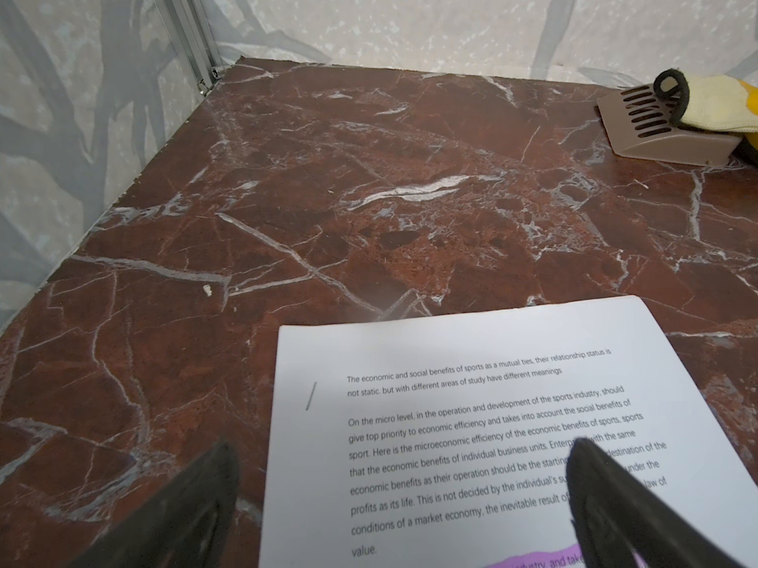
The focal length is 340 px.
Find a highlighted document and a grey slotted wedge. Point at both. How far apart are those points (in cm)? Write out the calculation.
Highlighted document: at (467, 343), depth ≈ 18.5 cm
Grey slotted wedge: at (658, 121), depth ≈ 28.5 cm
Difference in the image plane ≈ 24.1 cm
Depth difference = 28.5 - 18.5 = 10.0 cm
Straight-line distance = √(difference in the image plane² + depth difference²) = √(24.1² + 10.0²) = 26.1 cm
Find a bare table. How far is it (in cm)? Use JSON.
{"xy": [390, 204], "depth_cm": 24.8}
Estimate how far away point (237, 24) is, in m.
0.375
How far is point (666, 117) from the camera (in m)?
0.283
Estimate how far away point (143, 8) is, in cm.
32.9
